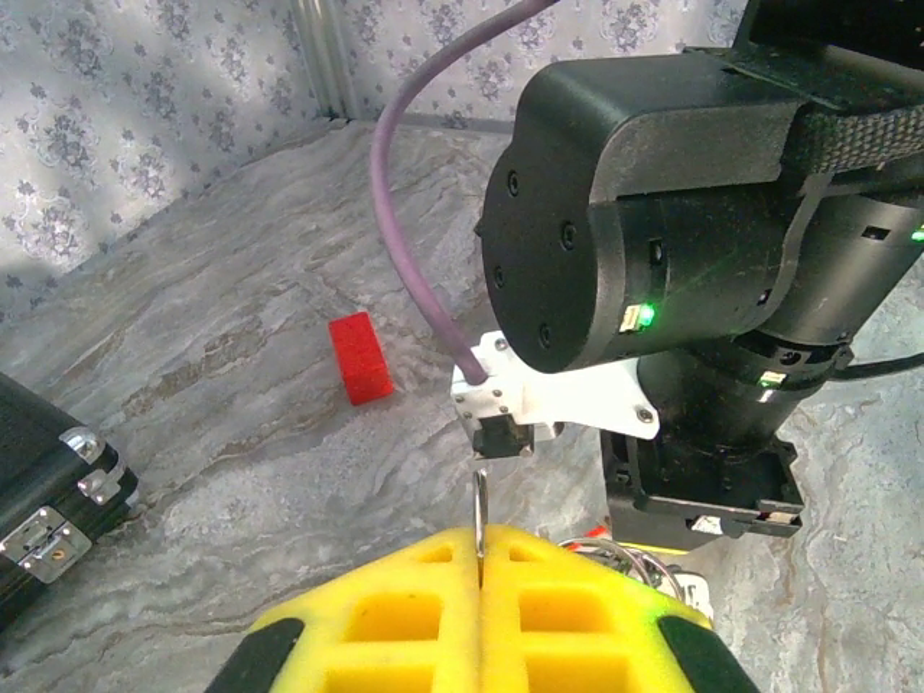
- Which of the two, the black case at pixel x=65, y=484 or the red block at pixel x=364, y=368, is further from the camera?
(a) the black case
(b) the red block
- b
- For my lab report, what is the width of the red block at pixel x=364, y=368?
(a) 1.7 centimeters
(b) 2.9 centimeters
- b
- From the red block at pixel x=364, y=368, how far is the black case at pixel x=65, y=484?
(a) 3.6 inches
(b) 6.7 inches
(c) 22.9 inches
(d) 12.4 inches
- b
